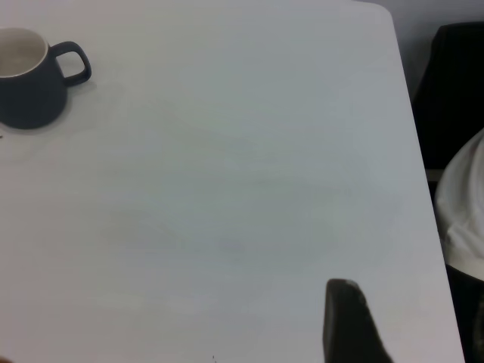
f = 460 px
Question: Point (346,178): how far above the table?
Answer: About 0.0 centimeters

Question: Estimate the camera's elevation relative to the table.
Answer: About 46.1 centimeters

